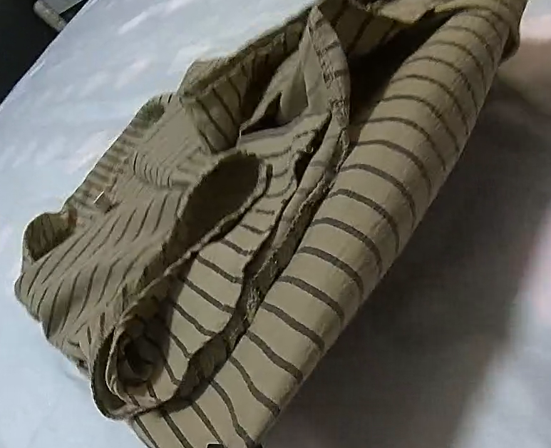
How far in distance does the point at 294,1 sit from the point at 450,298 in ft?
1.363

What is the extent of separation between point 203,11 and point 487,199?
1.852 feet

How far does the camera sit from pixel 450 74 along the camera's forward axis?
0.583ft

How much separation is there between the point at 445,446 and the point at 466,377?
3.0 centimetres

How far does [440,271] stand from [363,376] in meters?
0.060

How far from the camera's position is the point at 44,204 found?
611 mm

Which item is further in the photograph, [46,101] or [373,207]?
[46,101]

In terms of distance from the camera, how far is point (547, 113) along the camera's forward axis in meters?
0.257

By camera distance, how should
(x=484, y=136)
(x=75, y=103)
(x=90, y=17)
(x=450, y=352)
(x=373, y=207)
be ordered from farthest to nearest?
(x=90, y=17)
(x=75, y=103)
(x=484, y=136)
(x=450, y=352)
(x=373, y=207)

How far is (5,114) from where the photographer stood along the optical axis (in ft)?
3.965

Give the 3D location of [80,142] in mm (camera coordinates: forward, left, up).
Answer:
(658, 250, 113)

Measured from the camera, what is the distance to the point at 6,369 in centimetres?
41.7

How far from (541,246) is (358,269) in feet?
0.363

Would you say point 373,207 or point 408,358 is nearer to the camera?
point 373,207

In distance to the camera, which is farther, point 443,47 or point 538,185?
point 538,185

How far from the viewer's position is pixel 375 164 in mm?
167

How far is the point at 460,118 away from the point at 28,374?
0.373m

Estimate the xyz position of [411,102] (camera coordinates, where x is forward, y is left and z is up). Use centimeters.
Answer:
(17.5, -4.6, 4.2)

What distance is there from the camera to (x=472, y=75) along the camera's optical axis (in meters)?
0.180

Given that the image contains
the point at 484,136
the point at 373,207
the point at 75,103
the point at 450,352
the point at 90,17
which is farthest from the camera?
the point at 90,17

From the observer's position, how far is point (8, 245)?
614mm

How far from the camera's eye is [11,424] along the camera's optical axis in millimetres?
361

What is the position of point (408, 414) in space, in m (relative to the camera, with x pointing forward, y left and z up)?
(0.207, -0.056, -0.078)
